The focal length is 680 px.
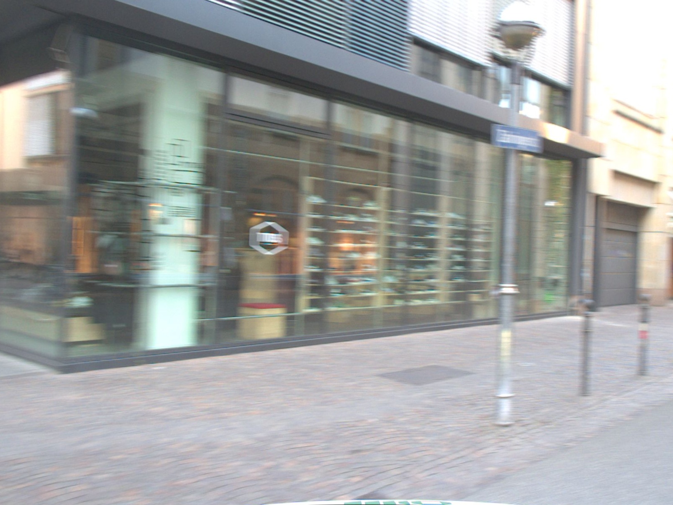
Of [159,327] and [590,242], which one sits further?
[590,242]

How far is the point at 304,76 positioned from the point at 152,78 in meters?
2.21

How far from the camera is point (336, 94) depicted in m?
10.6

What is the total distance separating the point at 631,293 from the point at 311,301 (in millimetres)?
13840

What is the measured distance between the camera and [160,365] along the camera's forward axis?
8221 mm

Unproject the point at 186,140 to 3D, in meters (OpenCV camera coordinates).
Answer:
(-2.00, -1.42, 9.12)

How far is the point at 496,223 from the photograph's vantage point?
1438cm

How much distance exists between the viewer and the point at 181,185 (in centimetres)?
909

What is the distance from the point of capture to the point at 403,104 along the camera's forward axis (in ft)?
38.3

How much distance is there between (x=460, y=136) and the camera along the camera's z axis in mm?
13736

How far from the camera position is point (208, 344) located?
9.02 m

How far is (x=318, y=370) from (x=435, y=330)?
175 inches

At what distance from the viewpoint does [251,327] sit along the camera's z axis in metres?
10.2

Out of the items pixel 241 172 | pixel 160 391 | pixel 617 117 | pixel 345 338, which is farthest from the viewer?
pixel 241 172

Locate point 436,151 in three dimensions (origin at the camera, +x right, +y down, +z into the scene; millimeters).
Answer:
(1842, -1767, 12409)

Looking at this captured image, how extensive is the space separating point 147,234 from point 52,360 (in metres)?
1.98

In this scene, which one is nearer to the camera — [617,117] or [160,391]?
[160,391]

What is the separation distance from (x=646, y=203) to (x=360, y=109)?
47.4 feet

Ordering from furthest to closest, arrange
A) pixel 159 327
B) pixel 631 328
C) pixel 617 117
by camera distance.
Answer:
pixel 617 117 → pixel 631 328 → pixel 159 327

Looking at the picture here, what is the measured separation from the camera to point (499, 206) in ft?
48.1

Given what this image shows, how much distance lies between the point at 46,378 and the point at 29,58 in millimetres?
4912

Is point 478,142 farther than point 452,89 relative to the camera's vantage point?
Yes

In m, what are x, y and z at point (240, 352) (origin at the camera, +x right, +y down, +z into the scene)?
(-1.28, 1.27, 9.14)
